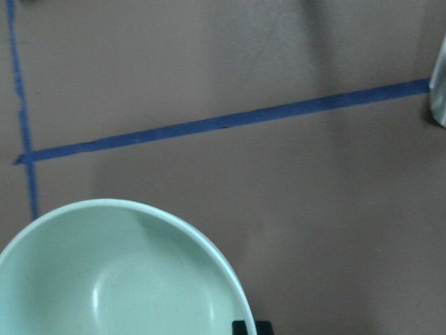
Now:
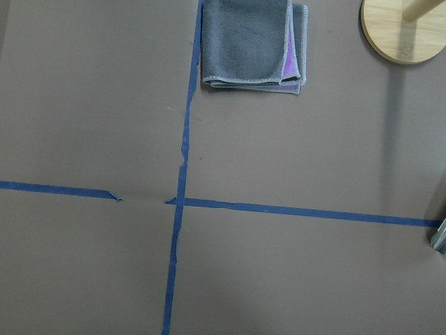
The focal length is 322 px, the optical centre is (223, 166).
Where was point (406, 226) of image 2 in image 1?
[378, 103]
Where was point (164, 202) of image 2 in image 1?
[11, 163]
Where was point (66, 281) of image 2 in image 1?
out of view
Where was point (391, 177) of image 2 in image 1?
[326, 26]
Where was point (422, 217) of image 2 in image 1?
[407, 79]
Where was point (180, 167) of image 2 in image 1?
[18, 112]
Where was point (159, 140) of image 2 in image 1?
out of view
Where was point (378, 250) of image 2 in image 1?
[332, 157]
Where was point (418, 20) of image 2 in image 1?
out of view
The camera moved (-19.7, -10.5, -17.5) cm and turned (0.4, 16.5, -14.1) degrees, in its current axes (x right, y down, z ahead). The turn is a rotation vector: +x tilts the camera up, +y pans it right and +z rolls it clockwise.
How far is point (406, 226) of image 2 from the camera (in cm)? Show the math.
In image 1: (378, 103)
Lens distortion: small
Without the rotation = (378, 103) rotated by (-0.4, -16.5, 14.1) degrees = (285, 136)
Shift in x = 285 - 406 = -121 px
Pixels from centre = 285 - 223 = 62 px
Depth = (focal length · move right - pixels from centre · move ahead) / shift = (322 · (-19.7) - 62 · (-17.5)) / (-121) = (-6343.4 - (-1085)) / (-121) = -5258.4 / (-121) = 43.5 cm
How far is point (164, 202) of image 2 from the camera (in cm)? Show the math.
In image 1: (11, 163)
Lens distortion: small
Without the rotation = (11, 163) rotated by (-0.4, -16.5, 14.1) degrees = (-147, 85)
Shift in x = -147 - 164 = -311 px
Pixels from centre = -147 - 223 = -370 px
Depth = (focal length · move right - pixels from centre · move ahead) / shift = (322 · (-19.7) - (-370) · (-17.5)) / (-311) = (-6343.4 - 6475) / (-311) = -12818.4 / (-311) = 41.2 cm
